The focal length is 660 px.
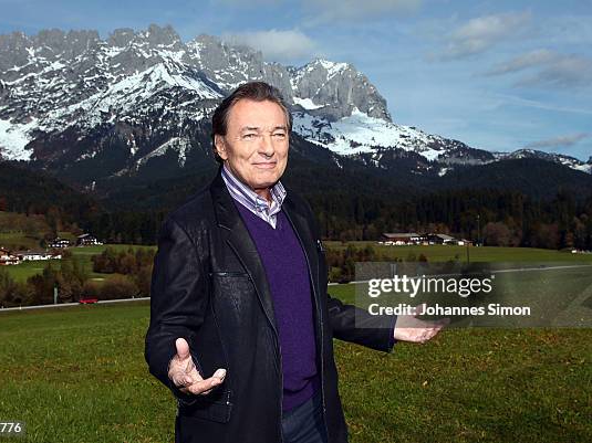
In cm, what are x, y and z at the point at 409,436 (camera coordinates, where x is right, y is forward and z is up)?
(185, 1074, -350)

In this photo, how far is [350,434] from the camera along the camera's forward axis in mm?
11049

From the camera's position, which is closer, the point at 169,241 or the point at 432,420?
the point at 169,241

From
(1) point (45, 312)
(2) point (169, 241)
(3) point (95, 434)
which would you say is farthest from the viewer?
(1) point (45, 312)

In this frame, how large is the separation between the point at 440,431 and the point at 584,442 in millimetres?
2175

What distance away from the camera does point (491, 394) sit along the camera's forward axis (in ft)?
42.7

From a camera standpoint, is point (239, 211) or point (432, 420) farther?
point (432, 420)

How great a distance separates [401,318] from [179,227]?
2.02m

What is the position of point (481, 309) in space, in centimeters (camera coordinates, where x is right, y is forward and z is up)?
(471, 1679, -224)

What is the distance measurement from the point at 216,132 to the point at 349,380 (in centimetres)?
1202

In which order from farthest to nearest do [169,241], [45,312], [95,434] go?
[45,312] → [95,434] → [169,241]

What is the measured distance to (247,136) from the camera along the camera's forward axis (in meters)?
4.21

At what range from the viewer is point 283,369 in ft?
13.3

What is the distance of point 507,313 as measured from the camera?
832 inches

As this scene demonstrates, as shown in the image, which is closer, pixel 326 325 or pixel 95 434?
pixel 326 325

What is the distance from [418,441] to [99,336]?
2161 cm

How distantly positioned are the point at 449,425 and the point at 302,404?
305 inches

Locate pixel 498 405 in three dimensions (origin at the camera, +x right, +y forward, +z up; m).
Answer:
(3.74, 12.22, -3.41)

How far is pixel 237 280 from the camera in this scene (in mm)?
3866

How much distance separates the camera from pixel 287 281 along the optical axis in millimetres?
4070

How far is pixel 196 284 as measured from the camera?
12.4 ft

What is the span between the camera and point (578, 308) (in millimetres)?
23416

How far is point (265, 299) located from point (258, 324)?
15cm
